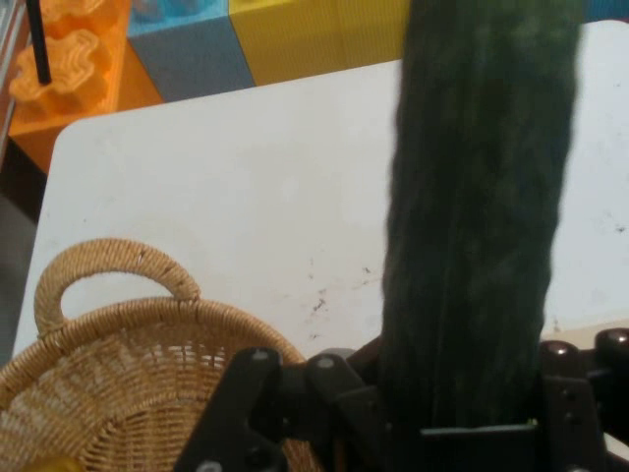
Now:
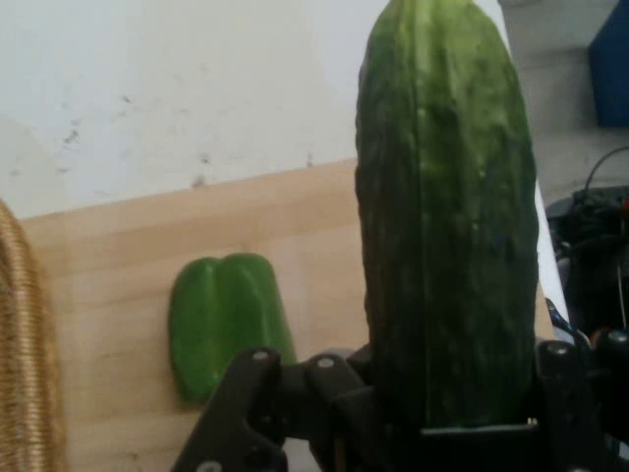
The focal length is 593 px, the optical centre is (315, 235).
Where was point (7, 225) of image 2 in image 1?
hidden
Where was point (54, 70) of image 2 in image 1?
[300, 246]
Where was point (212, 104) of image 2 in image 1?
hidden
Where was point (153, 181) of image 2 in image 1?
hidden
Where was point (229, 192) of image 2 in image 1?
hidden
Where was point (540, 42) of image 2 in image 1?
out of view
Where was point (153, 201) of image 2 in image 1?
hidden
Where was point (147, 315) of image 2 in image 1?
out of view
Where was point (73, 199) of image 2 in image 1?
hidden
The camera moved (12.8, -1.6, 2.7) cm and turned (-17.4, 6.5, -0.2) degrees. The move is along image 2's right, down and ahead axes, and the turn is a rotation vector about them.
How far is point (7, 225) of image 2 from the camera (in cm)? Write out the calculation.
Match in image 1: hidden, so can't triangulate
Depth ≈ 34.5 cm
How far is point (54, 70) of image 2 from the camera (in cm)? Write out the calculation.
Match in image 1: (300, 246)
Lens distortion: small
With the camera's turn undone = (300, 246) rotated by (17.4, -6.5, 0.2) degrees = (230, 60)
Disparity in x = 230 - 54 = 176 px
Pixels from centre = 230 - 315 = -85 px
Depth = (focal length · move right - pixels from centre · move ahead) / disparity = (593 · 12.8 - (-85) · 2.7) / 176 = (7590.4 - (-229.5)) / 176 = 7819.9 / 176 = 44.4 cm
